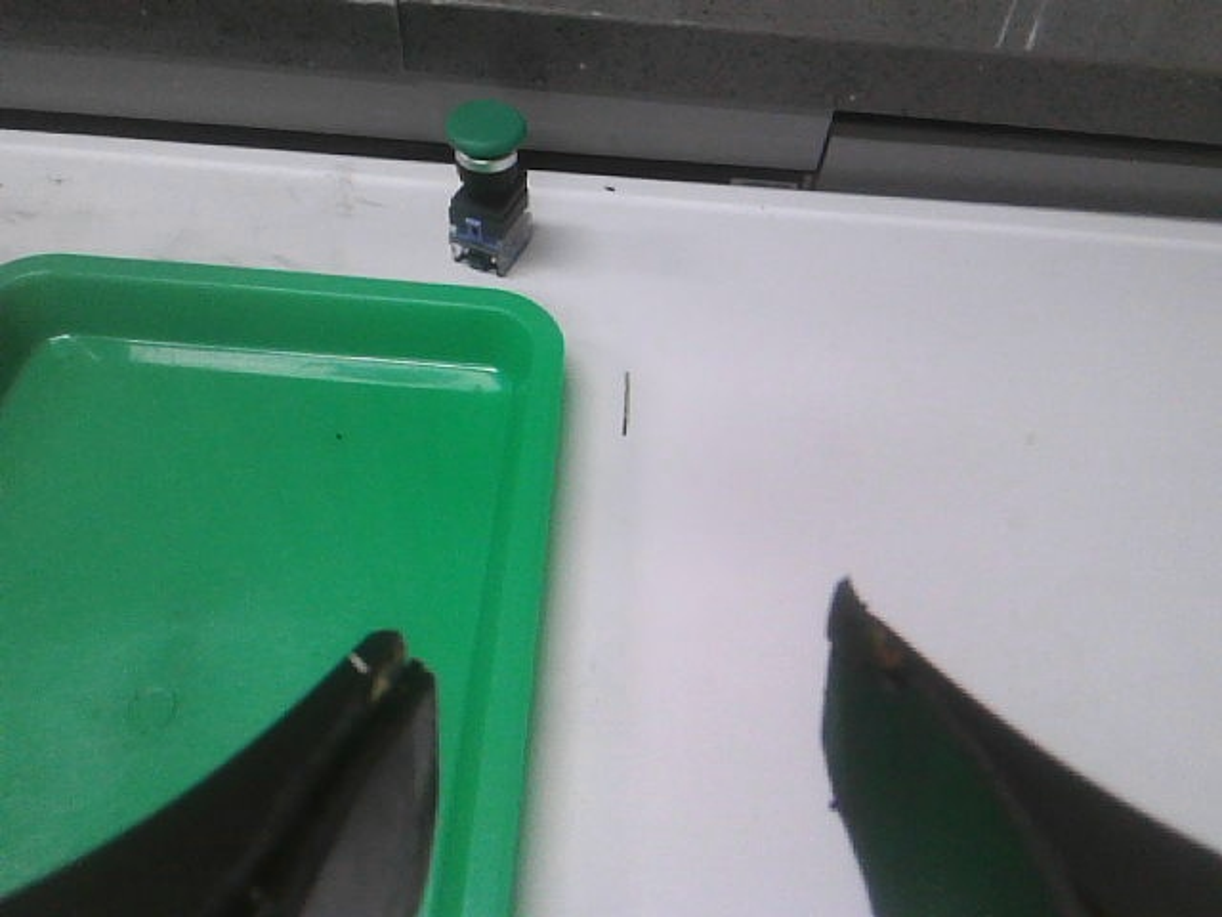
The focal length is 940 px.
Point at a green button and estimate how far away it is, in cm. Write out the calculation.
Position in the image: (485, 128)
Edge pixels: (447, 128), (526, 128)
Span in the image = 526 − 447 = 79 px
Real span ≈ 3.5 cm
Distance from the camera = focal length × real span / span in the image = 940 × 3.5 / 79 = 41.6 cm
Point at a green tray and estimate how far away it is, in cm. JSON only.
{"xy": [264, 467], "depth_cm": 39.2}
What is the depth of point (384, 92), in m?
0.50
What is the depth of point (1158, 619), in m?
0.38
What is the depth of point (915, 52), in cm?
45.9
